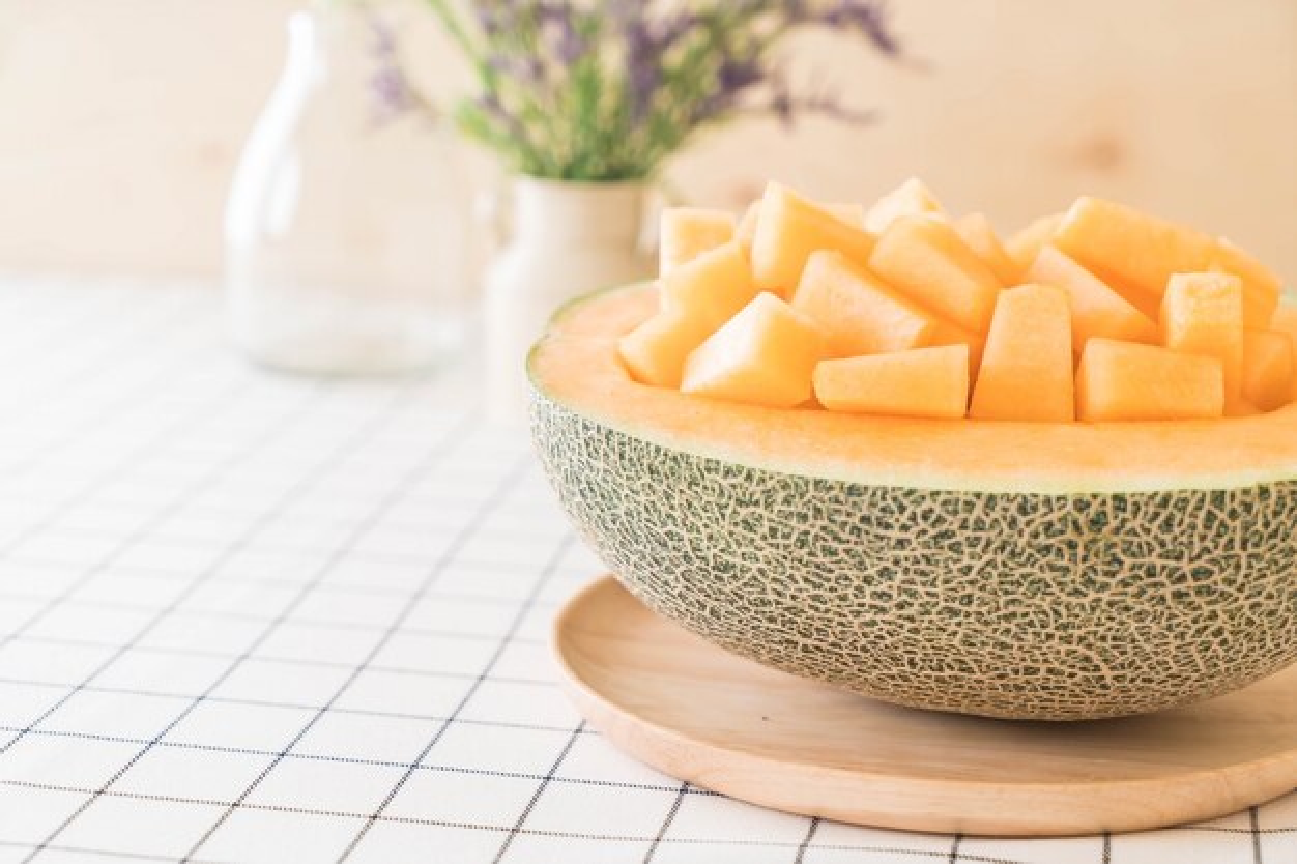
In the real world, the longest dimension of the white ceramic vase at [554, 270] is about 3.9in.
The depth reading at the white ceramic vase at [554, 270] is 44.6in.
